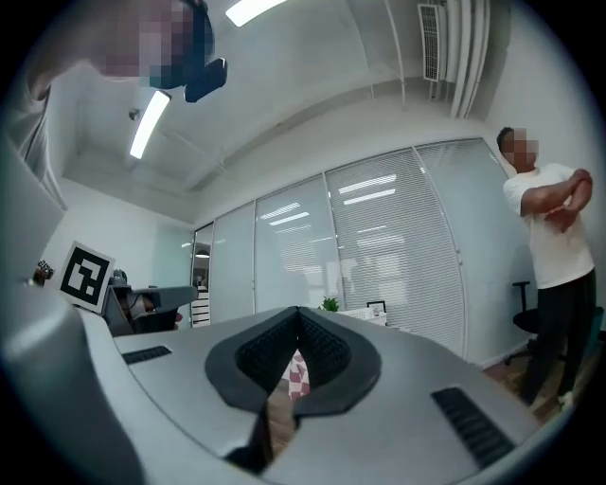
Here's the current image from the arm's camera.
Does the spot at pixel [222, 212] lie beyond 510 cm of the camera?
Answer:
no
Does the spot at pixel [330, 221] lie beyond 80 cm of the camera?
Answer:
yes
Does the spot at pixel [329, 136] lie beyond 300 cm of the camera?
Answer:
no
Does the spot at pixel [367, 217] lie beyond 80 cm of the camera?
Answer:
yes
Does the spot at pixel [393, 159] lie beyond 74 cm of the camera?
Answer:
yes
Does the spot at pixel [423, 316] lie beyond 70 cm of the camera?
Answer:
yes
